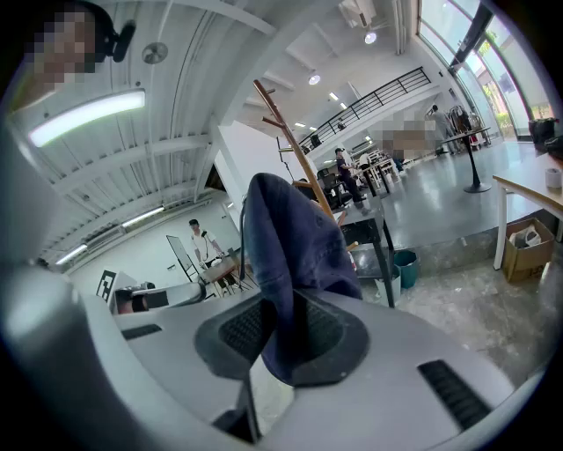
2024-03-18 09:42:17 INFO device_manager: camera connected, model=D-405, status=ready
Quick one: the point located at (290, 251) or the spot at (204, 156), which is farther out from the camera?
The spot at (204, 156)

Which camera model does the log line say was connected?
D-405

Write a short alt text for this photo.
A wide-angle view of a bright, high-ceilinged workspace, seen from behind a gripper.

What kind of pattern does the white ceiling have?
It has long parallel ridges, crossed by beams.

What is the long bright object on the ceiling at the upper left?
It is a tube-shaped light fixture.

